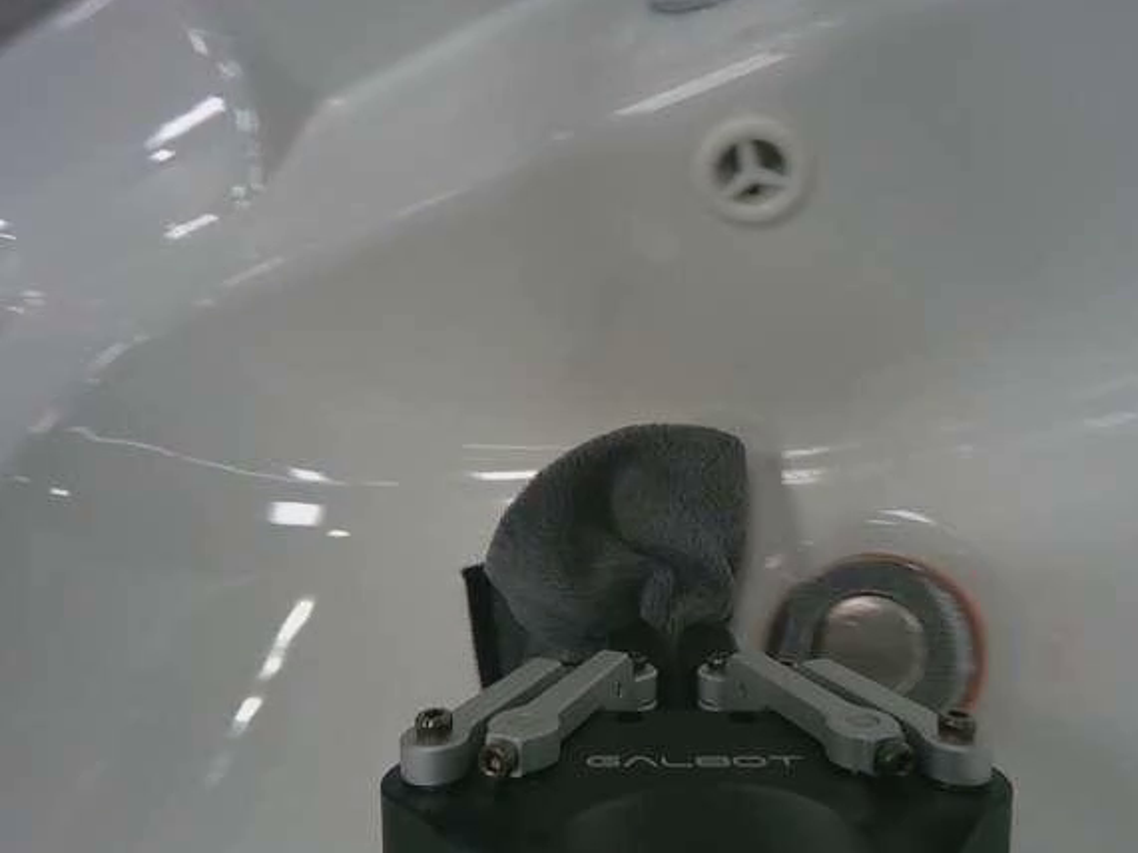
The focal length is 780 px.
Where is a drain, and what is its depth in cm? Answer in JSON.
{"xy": [750, 164], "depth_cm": 20.6}
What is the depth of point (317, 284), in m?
0.26
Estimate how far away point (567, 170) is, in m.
0.22
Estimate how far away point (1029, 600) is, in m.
0.21
